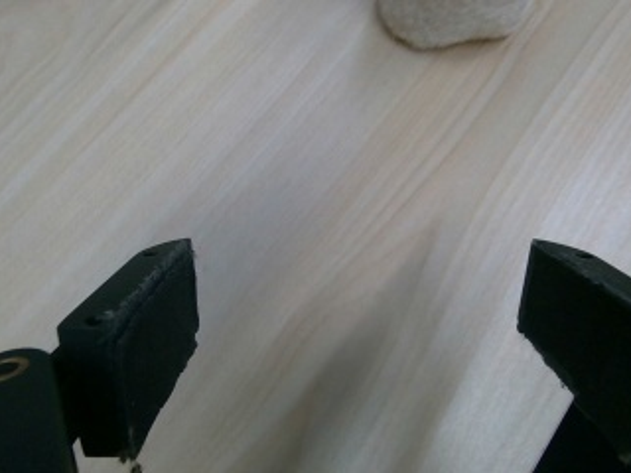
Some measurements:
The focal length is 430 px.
measured depth of the surface at <448, 347>: 14.3 centimetres
deeper of the surface at <286, 75> and the surface at <279, 337>: the surface at <286, 75>
deeper object, the surface at <533, 115> vs the surface at <511, 359>: the surface at <533, 115>
the surface at <111, 269> camera depth: 15.2 centimetres
distance from camera to the surface at <513, 286>: 14.7 centimetres
